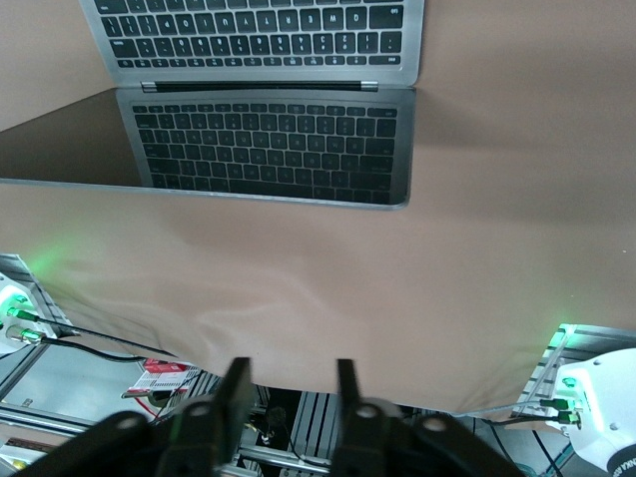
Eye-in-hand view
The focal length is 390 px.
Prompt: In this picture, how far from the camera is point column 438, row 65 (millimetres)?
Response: 323 mm

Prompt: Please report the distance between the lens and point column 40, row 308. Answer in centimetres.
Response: 71.0 cm

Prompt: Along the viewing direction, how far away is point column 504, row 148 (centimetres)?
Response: 35.4 cm

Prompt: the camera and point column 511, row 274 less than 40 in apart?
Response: Yes

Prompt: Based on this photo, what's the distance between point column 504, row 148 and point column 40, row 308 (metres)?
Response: 0.802 m

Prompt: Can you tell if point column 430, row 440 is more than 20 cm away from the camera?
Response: No

